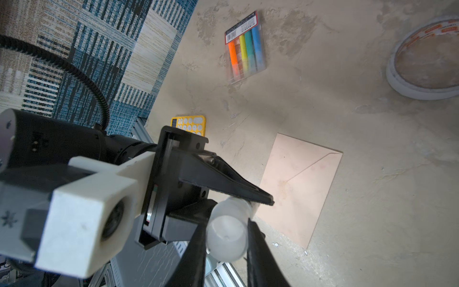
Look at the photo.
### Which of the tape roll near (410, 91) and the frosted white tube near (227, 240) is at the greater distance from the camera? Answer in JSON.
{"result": "tape roll"}

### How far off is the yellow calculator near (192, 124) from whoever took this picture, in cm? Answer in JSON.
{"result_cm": 46.0}

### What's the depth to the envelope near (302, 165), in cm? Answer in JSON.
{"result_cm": 28.8}

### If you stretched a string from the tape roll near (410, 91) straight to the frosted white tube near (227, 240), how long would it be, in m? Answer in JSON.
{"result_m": 0.289}

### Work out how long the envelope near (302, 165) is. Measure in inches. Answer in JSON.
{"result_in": 6.3}

